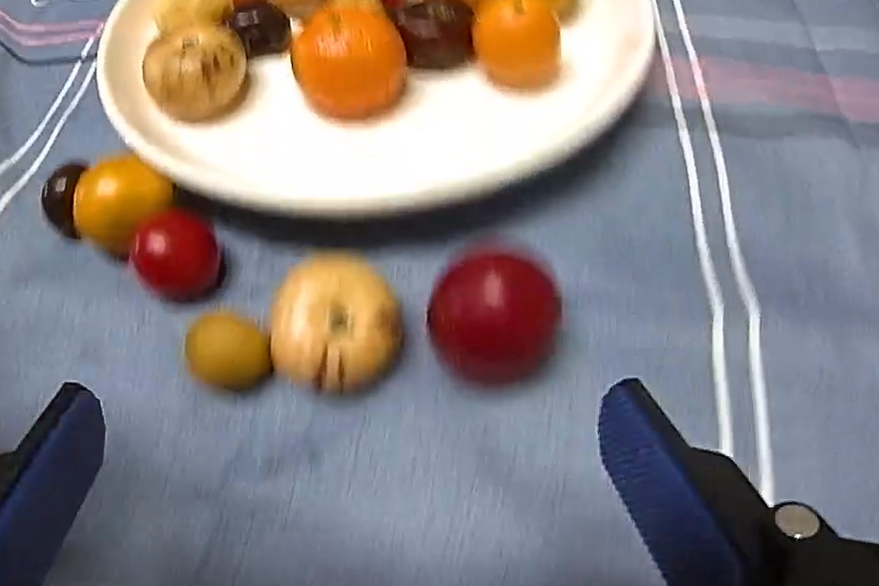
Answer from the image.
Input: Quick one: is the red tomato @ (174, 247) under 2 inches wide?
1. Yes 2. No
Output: 1.
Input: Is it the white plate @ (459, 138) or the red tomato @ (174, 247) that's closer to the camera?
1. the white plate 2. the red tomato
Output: 2.
